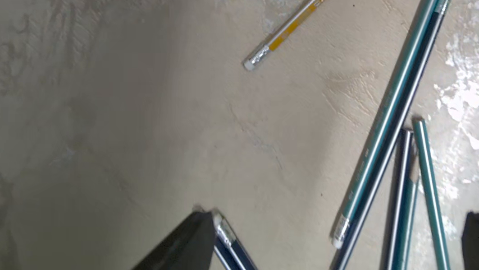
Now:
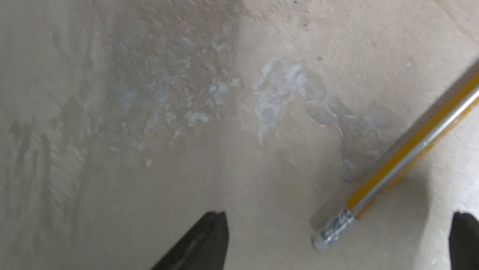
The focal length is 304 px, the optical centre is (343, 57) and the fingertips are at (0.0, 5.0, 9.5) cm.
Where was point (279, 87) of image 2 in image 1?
out of view
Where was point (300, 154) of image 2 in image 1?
[239, 15]
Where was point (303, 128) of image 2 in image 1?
out of view
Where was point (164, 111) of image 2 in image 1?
out of view
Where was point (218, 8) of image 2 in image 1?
out of view
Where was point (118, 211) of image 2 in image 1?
[119, 52]
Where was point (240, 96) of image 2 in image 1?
out of view
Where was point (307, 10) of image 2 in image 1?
out of view
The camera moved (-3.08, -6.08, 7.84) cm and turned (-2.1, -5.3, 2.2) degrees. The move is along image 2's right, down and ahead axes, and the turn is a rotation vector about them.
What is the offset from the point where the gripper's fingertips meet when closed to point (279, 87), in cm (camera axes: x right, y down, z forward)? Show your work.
Match in image 1: out of view, so can't triangulate
Depth by eye ≈ 10.8 cm
Right of the camera = (x − centre x) × depth ÷ focal length = (279 − 343) × 10.8 ÷ 304 = -2.3 cm
Down from the camera = (y − centre y) × depth ÷ focal length = (87 − 57) × 10.8 ÷ 304 = 1.1 cm
From the fingertips = (right, down, depth) − fingertips = (-2.3, 1.1, 10.8) − (0.0, 5.0, 9.5) = (-2.3, -3.9, 1.3) cm
Would closing now pinch that exact spot? no
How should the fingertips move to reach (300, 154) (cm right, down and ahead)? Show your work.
Match in image 1: (239, 15)
Lens distortion: small
With the camera's turn undone = (239, 15) rotated by (2.1, 5.3, -2.2) degrees = (267, 8)
Shift in y = 8 − 154 = -146 px
Pixels from centre = 8 − 57 = -49 px
Depth = (focal length × move down − pixels from centre × move ahead) ÷ shift = (304 × (-6.08) − (-49) × 7.84) ÷ (-146) = (-1848.32 − (-384.16)) ÷ (-146) = -1464.16 ÷ (-146) = 10.0 cm
Right of the camera ≈ -1.4 cm
Down from the camera ≈ 3.0 cm
From the fingertips = (right, down, depth) − fingertips = (-1.4, 3.0, 10.0) − (0.0, 5.0, 9.5) = (-1.4, -2.0, 0.5) cm
Would closing now pinch that exact spot? maybe
